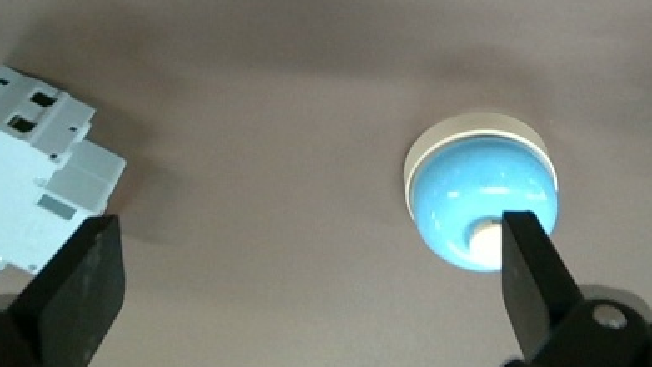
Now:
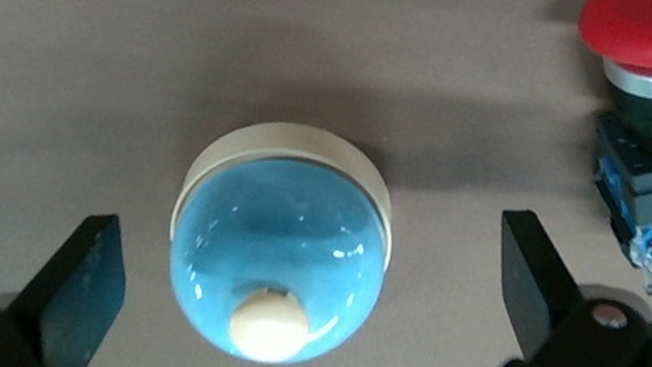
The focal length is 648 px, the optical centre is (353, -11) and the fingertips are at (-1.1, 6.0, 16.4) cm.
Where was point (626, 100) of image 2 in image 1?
out of view
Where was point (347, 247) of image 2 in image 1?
[534, 192]
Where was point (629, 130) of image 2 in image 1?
out of view
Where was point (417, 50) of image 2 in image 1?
[580, 62]
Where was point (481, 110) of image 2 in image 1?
[621, 101]
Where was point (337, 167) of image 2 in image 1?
[523, 140]
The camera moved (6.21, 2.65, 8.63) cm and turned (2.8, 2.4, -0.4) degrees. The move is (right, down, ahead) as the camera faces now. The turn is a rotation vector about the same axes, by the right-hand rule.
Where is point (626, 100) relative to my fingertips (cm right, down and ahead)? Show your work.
Same point in image 1: out of view, so can't triangulate
Depth by eye ≈ 15.1 cm
Right of the camera = (x - centre x) · depth / focal length = (626 - 353) · 15.1 / 648 = 6.4 cm
Down from the camera = (y - centre y) · depth / focal length = (100 - (-11)) · 15.1 / 648 = 2.6 cm
Offset = (right, down, depth) - fingertips = (6.4, 2.6, 15.1) - (-1.1, 6.0, 16.4) = (7.5, -3.4, -1.3) cm
Would closing now pinch that exact spot? no
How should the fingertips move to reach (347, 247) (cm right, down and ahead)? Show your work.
Same point in image 1: (534, 192)
Lens distortion: small
With the camera's turn undone = (534, 192) rotated by (-2.8, -2.4, 0.4) degrees = (506, 226)
Shift in x = 506 - 347 = 159 px
Pixels from centre = 506 - 353 = 153 px
Depth = (focal length · move right - pixels from centre · move ahead) / shift = (648 · 6.21 - 153 · 8.63) / 159 = (4024.08 - 1320.39) / 159 = 2703.69 / 159 = 17.0 cm
Right of the camera = (x - centre x) · depth / focal length = (347 - 353) · 17.0 / 648 = -0.2 cm
Down from the camera = (y - centre y) · depth / focal length = (247 - (-11)) · 17.0 / 648 = 6.8 cm
Offset = (right, down, depth) - fingertips = (-0.2, 6.8, 17.0) - (-1.1, 6.0, 16.4) = (0.9, 0.8, 0.6) cm
Would closing now pinch that exact spot? maybe
